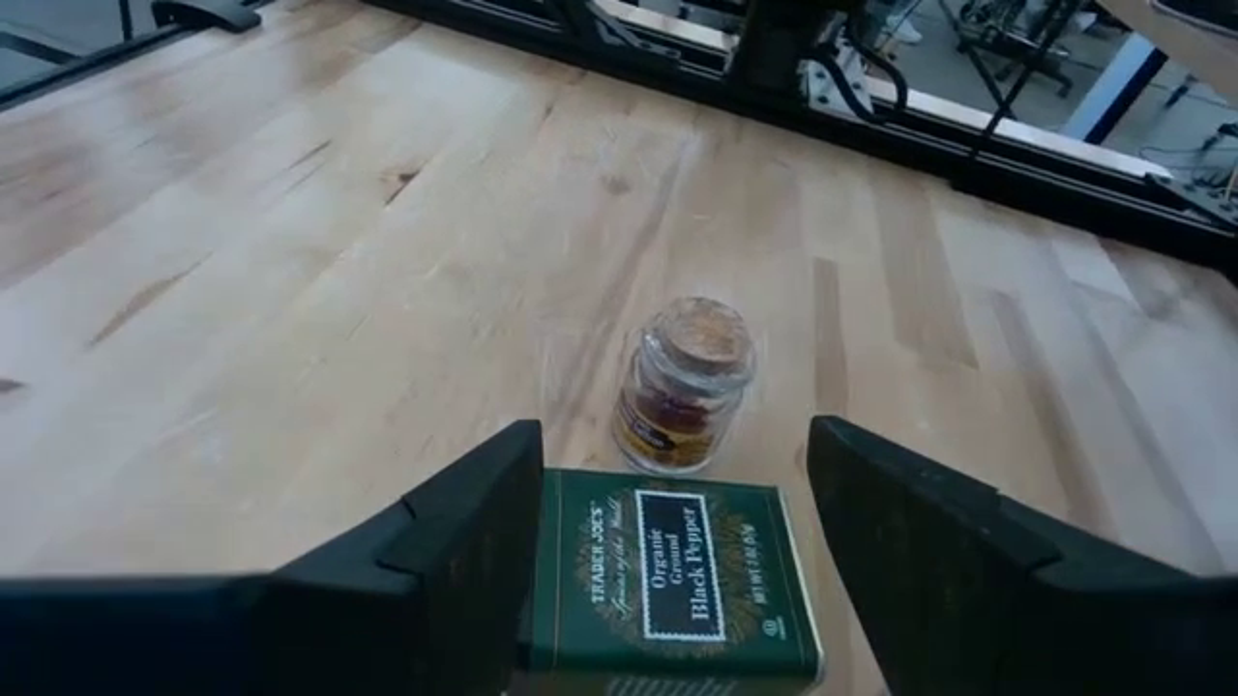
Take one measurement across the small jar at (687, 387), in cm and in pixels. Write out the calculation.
Real span ~ 3.8 cm
Endpoints: (629, 366), (738, 406)
Span in pixels = sqrt((738 - 629)**2 + (406 - 366)**2) = 116 px
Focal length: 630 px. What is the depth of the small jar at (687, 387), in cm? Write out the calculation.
Distance = focal length * real span / span in pixels = 630 * 3.8 / 116 = 20.6 cm
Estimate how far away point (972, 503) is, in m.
0.07
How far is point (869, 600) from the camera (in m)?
0.09
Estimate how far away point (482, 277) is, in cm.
28.4
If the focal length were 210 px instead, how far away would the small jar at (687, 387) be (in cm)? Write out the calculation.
Distance = focal length * real span / span in pixels = 210 * 3.8 / 116 = 6.9 cm
